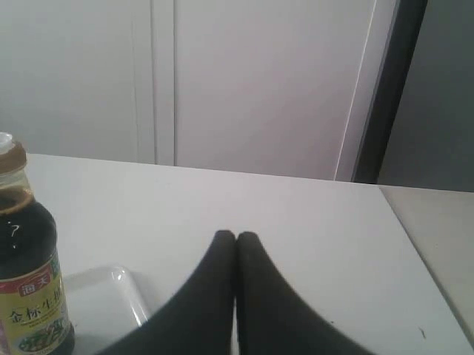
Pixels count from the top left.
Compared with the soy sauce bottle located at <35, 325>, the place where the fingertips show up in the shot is higher.
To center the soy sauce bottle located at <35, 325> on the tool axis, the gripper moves 0.167m to the left and 0.165m down.
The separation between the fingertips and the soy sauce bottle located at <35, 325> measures 0.275m.
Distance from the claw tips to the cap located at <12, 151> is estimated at 0.224m.
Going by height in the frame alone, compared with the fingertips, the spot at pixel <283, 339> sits lower.
